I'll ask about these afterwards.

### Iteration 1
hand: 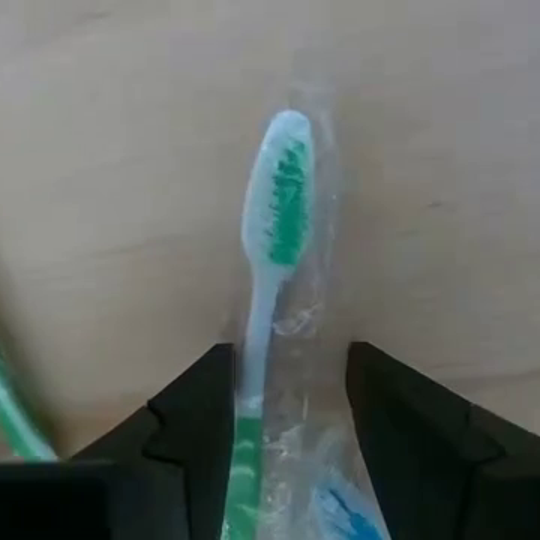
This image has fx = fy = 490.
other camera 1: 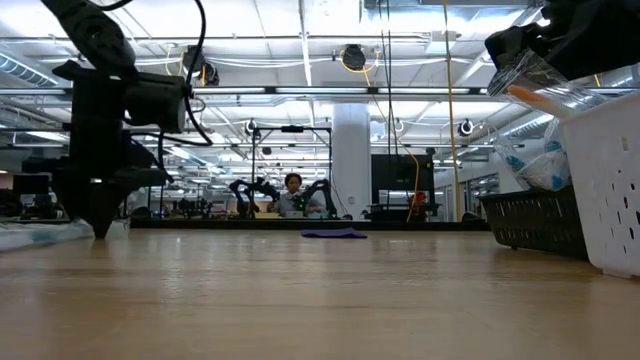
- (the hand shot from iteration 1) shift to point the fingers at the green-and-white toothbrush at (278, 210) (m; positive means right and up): -0.003, 0.035

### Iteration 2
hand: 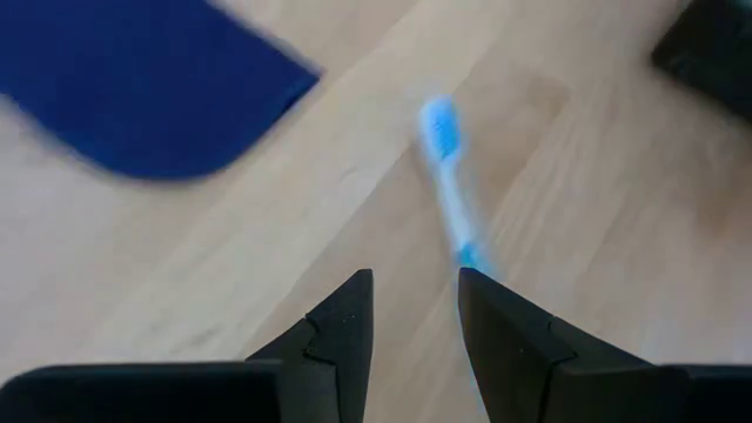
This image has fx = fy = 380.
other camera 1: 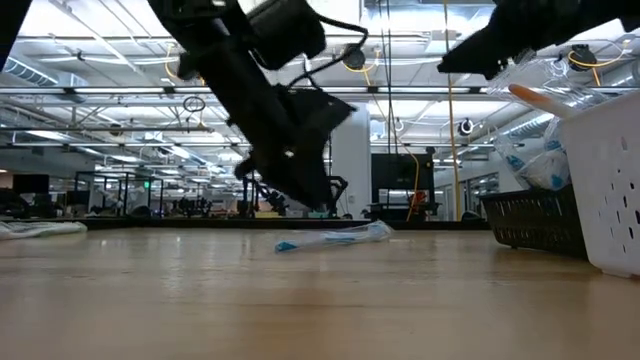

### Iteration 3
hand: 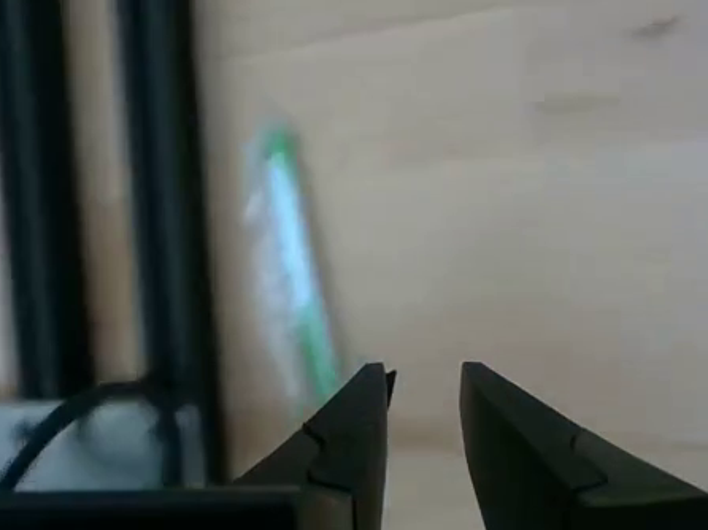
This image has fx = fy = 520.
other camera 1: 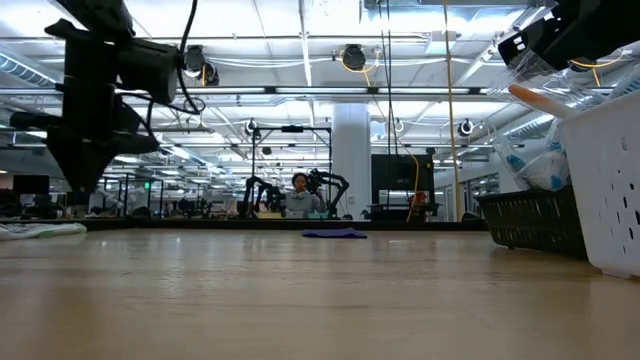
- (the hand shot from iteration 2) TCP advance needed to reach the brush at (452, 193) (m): 0.065
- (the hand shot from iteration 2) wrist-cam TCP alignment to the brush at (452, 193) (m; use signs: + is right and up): 0.022, 0.007
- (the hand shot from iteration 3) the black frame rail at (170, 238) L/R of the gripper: left
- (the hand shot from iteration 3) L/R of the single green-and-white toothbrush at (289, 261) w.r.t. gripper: left
